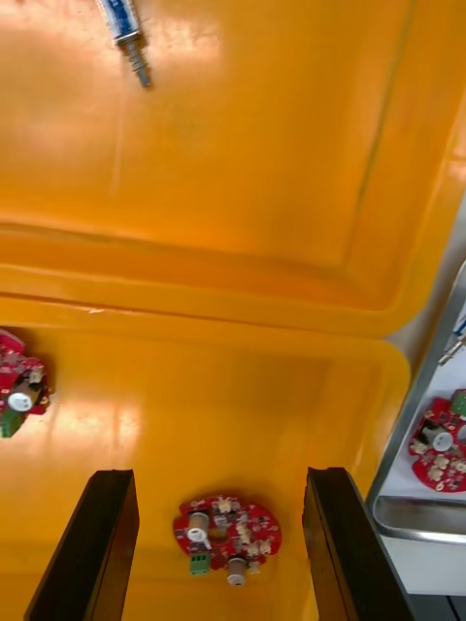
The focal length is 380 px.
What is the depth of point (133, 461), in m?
0.30
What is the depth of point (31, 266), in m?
0.18
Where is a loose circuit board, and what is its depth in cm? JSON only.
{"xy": [229, 539], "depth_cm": 31.8}
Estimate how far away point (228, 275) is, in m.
0.22
